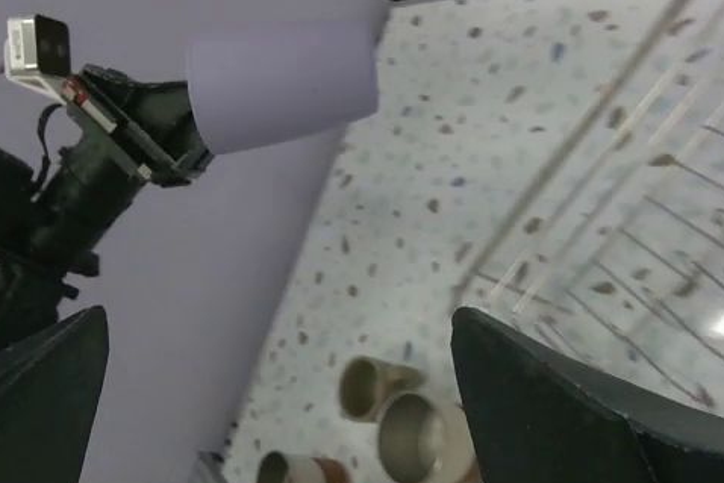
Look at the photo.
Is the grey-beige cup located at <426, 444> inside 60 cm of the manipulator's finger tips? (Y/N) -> Y
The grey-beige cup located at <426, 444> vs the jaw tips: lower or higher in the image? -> lower
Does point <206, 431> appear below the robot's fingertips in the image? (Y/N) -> Y
